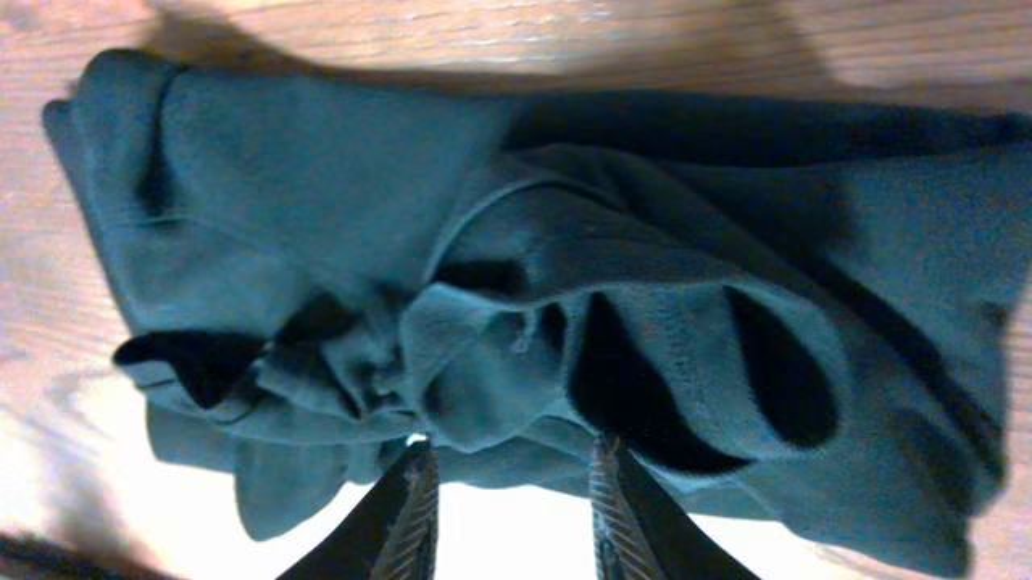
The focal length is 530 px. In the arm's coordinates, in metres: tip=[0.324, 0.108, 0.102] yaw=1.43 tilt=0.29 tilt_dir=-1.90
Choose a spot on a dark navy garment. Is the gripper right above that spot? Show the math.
Dark navy garment: at (700, 274)
Where the gripper would land: (598, 274)
Error right in the picture ≈ 0.030 m
Error up in the picture ≈ 0.030 m
Picture right, in the arm's axes = (cos(yaw), sin(yaw)) = (cos(1.43), sin(1.43)) = (0.140, 0.990)
Picture up, in the arm's axes = (-sin(yaw), cos(yaw)) = (-0.990, 0.140)
Move = error right * picture right + error up * picture up = 0.030 * (0.140, 0.990) + 0.030 * (-0.990, 0.140) = (-0.025, 0.034) m
New position = tip + move = (0.324, 0.108) + (-0.025, 0.034) = (0.299, 0.142) m
Length of the move = sqrt((-0.025)^2 + 0.034^2) = 0.042 m
Lined up (within 0.02 m)? 0.042 >= 0.02, so no
